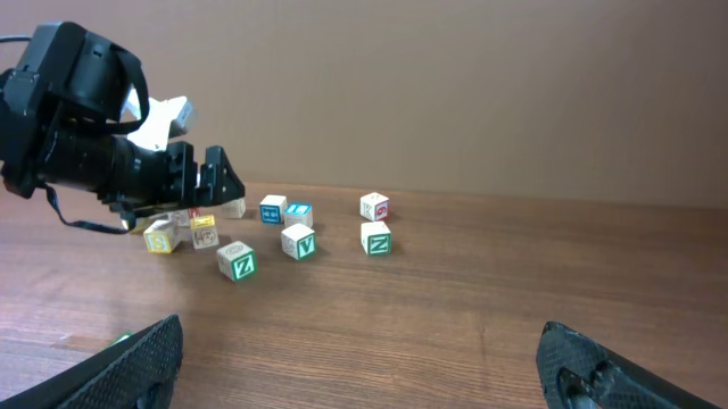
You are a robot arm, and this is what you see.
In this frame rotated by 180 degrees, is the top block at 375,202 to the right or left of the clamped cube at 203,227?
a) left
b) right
a
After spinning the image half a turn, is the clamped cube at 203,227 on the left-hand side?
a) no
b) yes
a
